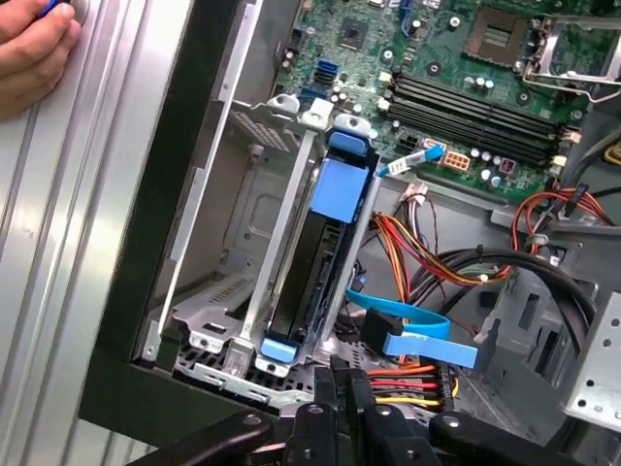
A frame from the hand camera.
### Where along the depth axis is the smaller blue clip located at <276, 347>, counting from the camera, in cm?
about 18.5 centimeters

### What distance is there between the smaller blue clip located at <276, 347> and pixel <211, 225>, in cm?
about 12.7 centimeters

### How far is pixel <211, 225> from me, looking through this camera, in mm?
about 281 millimeters

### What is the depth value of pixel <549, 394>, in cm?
about 24.0 centimeters

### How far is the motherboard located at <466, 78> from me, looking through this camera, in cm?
about 30.8 centimeters

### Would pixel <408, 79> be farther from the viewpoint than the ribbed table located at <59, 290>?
nope

